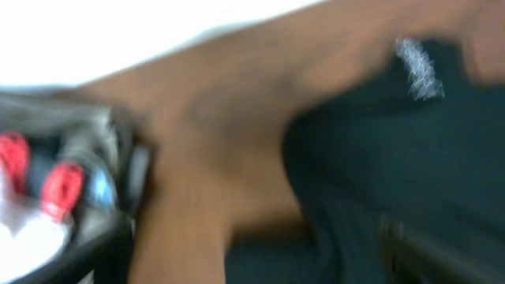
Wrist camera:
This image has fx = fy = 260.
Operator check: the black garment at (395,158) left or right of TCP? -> right
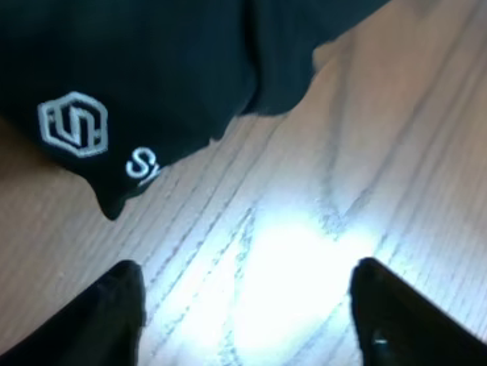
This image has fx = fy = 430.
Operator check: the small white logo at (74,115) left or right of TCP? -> left
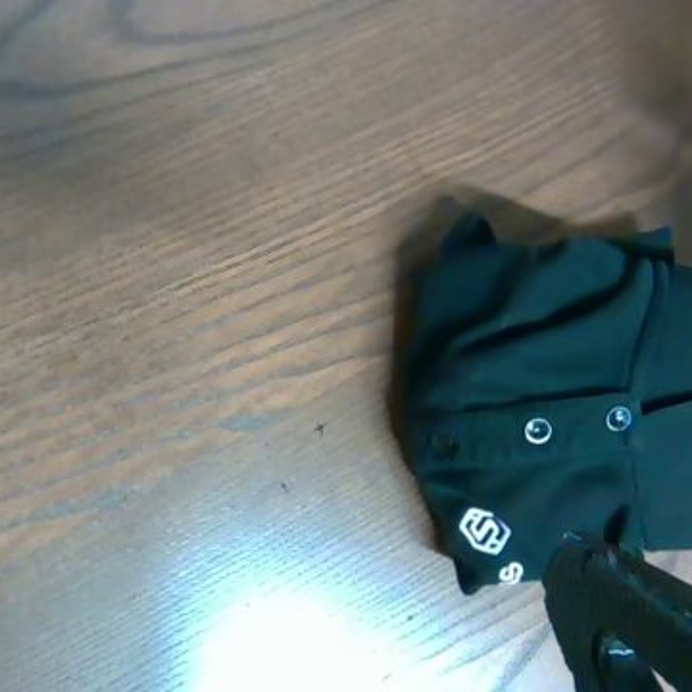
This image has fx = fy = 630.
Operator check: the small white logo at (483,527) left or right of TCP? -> right
